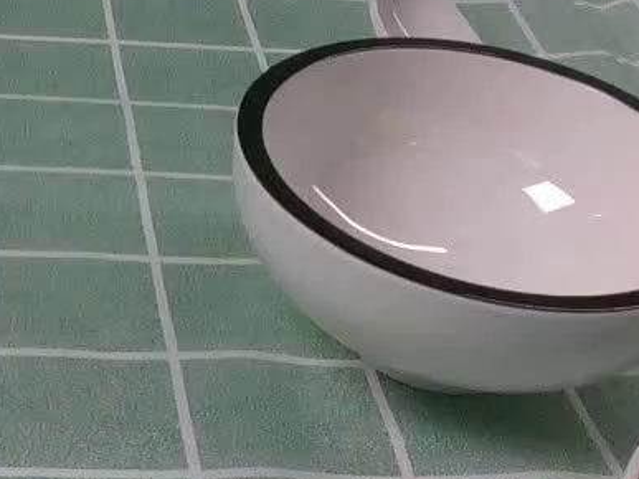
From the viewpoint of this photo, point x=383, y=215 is 37.7 cm away.
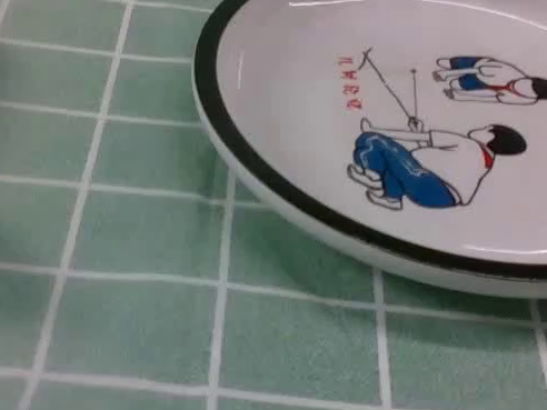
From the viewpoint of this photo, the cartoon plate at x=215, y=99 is 34.3 cm away.
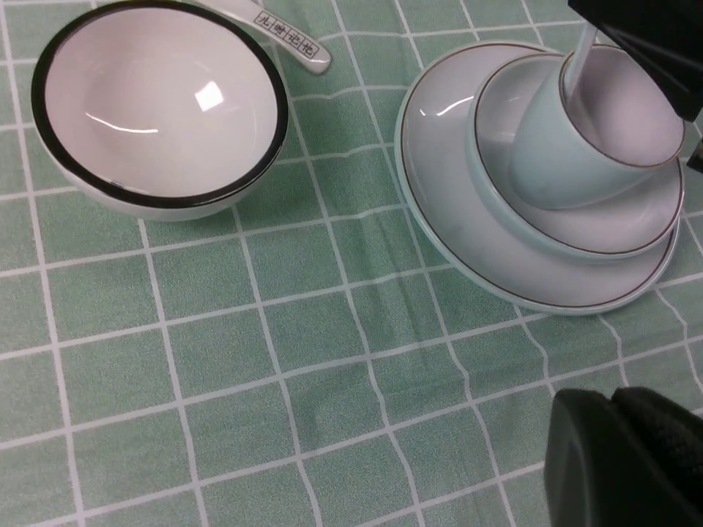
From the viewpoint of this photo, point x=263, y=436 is 31.0 cm away.
